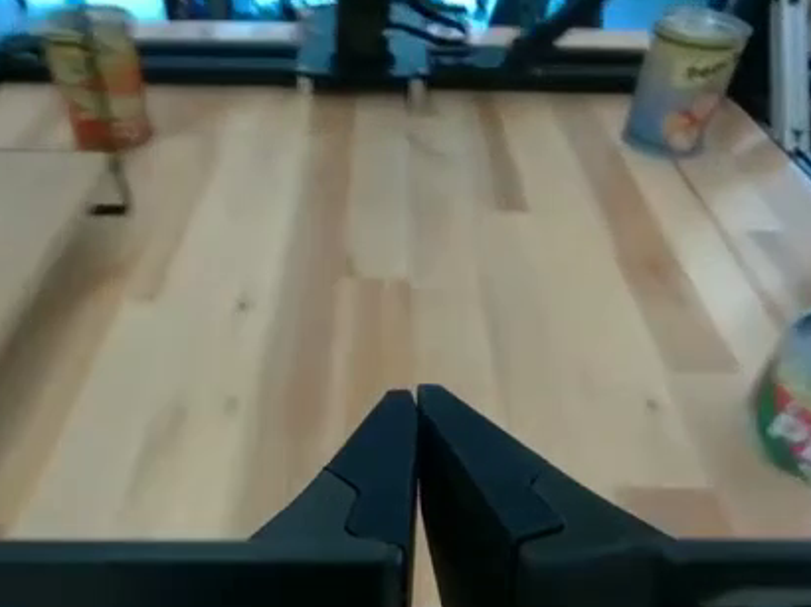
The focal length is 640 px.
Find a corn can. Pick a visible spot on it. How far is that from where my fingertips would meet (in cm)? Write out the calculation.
Where the fingertips would meet: pixel (411, 415), depth ≈ 11.0 cm
Corn can: pixel (93, 58), depth ≈ 46.7 cm
Forward = object depth - fingertip depth = 46.7 - 11.0 = 35.7 cm
Right of the fingertips ≈ -19.9 cm
Down from the fingertips ≈ -19.9 cm
Total distance = √(forward² + right² + down²) = √(35.7² + (-19.9)² + (-19.9)²) = 45.5 cm
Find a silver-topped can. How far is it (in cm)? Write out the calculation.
Position in the image: (699, 36)
Edge pixels: (643, 63), (721, 96)
Size in pixels = √((721 - 643)² + (96 - 63)²) = 85 px
Real size ≈ 6.4 cm
Distance = focal length · real size / size in pixels = 640 · 6.4 / 85 = 48.2 cm
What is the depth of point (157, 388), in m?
0.336
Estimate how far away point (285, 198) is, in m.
0.477
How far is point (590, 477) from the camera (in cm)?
29.7
